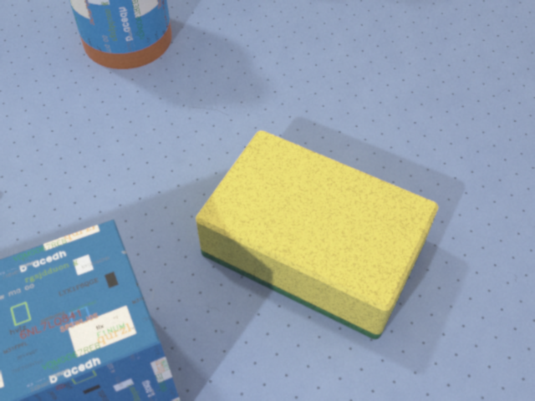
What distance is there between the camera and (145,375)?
272 millimetres

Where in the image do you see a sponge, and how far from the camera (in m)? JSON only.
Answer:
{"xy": [316, 231], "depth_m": 0.344}

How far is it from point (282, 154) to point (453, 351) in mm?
140

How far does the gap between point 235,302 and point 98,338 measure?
0.393 ft

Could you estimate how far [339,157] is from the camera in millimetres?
421

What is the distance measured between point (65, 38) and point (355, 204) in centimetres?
26.2

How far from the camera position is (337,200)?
35.5 cm

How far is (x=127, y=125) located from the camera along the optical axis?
1.430ft

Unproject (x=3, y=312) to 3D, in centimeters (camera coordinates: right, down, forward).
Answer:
(-10.4, 4.4, 26.0)

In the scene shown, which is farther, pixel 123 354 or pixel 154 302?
pixel 154 302

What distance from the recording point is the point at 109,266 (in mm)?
272

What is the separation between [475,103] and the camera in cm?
44.8

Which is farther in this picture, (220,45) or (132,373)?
(220,45)

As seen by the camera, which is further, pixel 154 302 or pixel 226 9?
pixel 226 9

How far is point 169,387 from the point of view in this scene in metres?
0.293

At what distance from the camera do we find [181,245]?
1.262ft

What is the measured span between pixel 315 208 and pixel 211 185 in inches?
3.27

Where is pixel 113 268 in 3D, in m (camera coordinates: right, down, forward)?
(-0.063, 0.028, 0.272)
